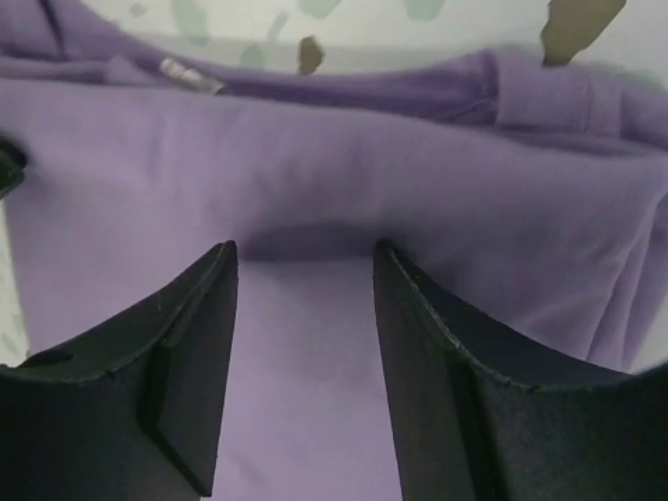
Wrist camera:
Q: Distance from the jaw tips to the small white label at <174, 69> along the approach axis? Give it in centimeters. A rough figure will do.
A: 7 centimeters
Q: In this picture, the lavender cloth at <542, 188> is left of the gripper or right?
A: right
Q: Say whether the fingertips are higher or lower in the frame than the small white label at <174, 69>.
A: lower
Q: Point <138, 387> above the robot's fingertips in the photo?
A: no
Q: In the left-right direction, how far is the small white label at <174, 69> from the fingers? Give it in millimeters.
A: left 45 millimeters
